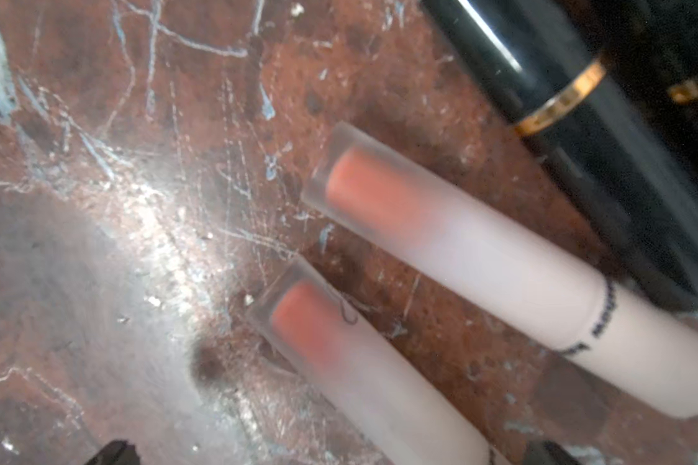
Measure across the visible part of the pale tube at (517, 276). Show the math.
Real size: about 1.8 cm
Opposite edges: (495, 315), (541, 237)
Size in pixels = sqrt((541 - 495)^2 + (315 - 237)^2) = 91 px
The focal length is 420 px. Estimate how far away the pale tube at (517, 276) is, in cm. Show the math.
Depth = focal length * real size / size in pixels = 420 * 1.8 / 91 = 8.3 cm
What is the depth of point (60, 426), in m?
0.12
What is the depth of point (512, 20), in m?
0.07
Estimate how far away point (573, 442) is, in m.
0.11
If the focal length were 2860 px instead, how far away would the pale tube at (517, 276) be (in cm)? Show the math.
Depth = focal length * real size / size in pixels = 2860 * 1.8 / 91 = 56.6 cm
